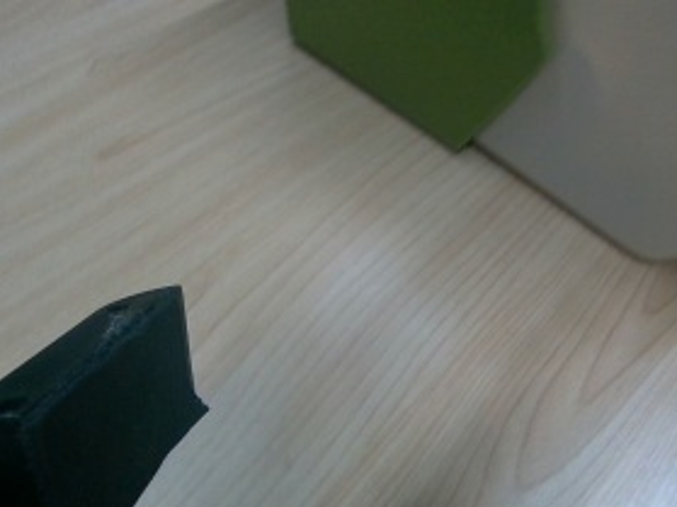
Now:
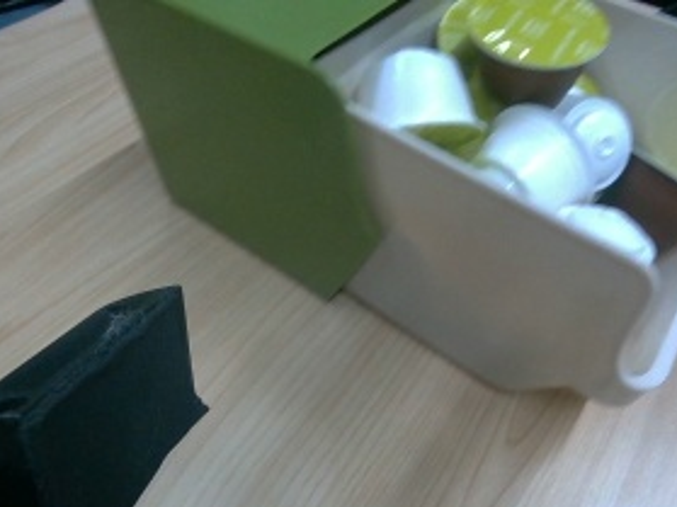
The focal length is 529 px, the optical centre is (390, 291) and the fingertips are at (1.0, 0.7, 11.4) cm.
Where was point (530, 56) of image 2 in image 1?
out of view
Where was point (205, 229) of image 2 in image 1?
[326, 73]
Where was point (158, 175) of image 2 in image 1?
[284, 15]
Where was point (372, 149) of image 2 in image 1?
out of view
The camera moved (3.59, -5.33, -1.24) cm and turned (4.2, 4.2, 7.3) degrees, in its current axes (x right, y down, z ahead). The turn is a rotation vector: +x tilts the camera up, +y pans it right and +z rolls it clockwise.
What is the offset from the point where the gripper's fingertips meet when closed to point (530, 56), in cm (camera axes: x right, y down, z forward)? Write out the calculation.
In image 1: out of view, so can't triangulate
Estimated depth ≈ 19.1 cm
Right of the camera = (x − centre x) × depth ÷ focal length = (530 − 390) × 19.1 ÷ 529 = 5.1 cm
Down from the camera = (y − centre y) × depth ÷ focal length = (56 − 291) × 19.1 ÷ 529 = -8.5 cm
Offset = (right, down, depth) − fingertips = (5.1, -8.5, 19.1) − (1.0, 0.7, 11.4) = (4.1, -9.2, 7.7) cm
Is that point where the fingertips would close? no
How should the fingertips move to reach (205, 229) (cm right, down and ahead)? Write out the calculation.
In image 1: (326, 73)
Lens distortion: small
With the camera's turn undone = (326, 73) rotated by (-4.2, -4.2, -7.3) degrees = (264, 127)
Shift in y = 127 − 229 = -102 px
Pixels from centre = 127 − 291 = -164 px
Depth = (focal length × move down − pixels from centre × move ahead) ÷ shift = (529 × (-5.33) − (-164) × (-1.24)) ÷ (-102) = (-2819.57 − 203.36) ÷ (-102) = -3022.93 ÷ (-102) = 29.6 cm
Right of the camera ≈ -10.5 cm
Down from the camera ≈ -3.5 cm
Offset = (right, down, depth) − fingertips = (-10.5, -3.5, 29.6) − (1.0, 0.7, 11.4) = (-11.5, -4.2, 18.2) cm
Is that point where the fingertips would close? no
